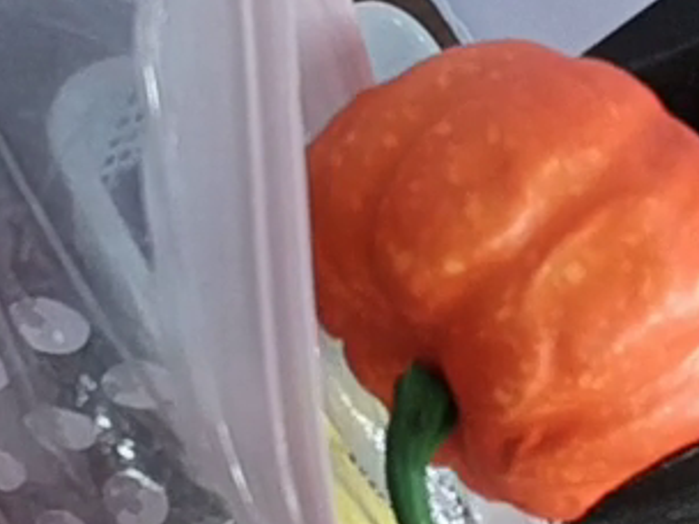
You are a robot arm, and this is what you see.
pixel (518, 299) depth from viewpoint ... 3.6in
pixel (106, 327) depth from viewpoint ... 10.4in
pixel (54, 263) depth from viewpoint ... 10.4in
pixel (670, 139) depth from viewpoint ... 3.9in
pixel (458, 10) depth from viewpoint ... 28.6in
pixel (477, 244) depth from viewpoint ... 3.6in
